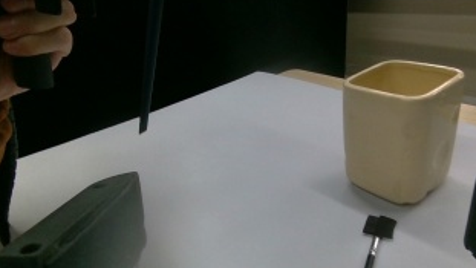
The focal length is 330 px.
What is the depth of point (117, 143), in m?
0.518
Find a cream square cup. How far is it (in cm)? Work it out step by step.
Pixel: (401, 86)
Edge pixels: (389, 199), (407, 62)
Span in the image = √((407 − 389)² + (199 − 62)²) = 138 px
Real span ≈ 13.3 cm
Depth = focal length × real span ÷ span in the image = 330 × 13.3 ÷ 138 = 31.8 cm
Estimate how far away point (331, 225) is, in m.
0.303
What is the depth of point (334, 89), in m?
0.582
